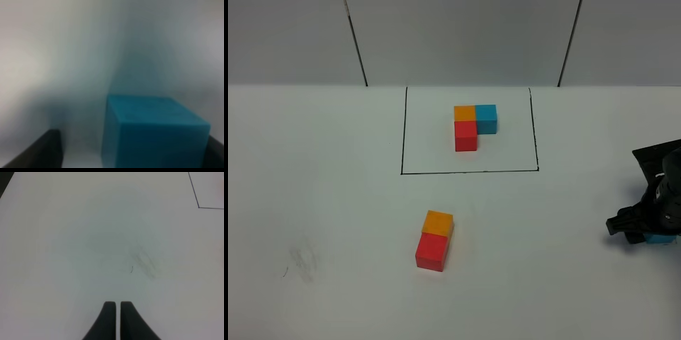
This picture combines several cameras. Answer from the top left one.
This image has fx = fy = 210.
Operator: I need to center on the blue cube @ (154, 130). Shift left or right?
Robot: right
